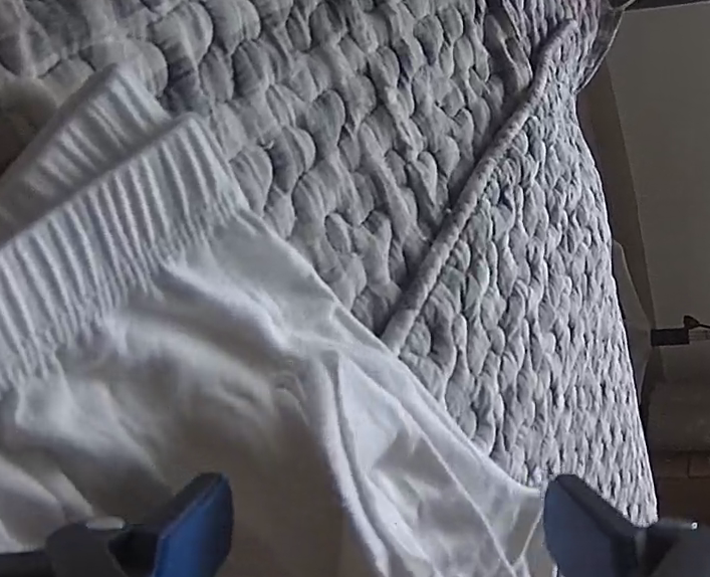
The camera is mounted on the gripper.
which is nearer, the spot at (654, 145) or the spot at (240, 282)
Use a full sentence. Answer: Between the spot at (654, 145) and the spot at (240, 282), the lens is nearest to the spot at (240, 282).
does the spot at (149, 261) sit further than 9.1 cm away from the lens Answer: yes
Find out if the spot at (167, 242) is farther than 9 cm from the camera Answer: yes
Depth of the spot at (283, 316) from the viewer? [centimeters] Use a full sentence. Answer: Seen from the camera, the spot at (283, 316) lies at a depth of 18.4 cm.
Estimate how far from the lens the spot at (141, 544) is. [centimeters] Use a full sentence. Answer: The spot at (141, 544) is at a depth of 10.3 cm.
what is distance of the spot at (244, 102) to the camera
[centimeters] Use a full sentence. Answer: From the lens, the spot at (244, 102) is about 21.8 cm away.
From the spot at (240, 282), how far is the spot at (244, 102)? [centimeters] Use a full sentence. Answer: The distance separating the spot at (240, 282) and the spot at (244, 102) is roughly 6.9 cm.
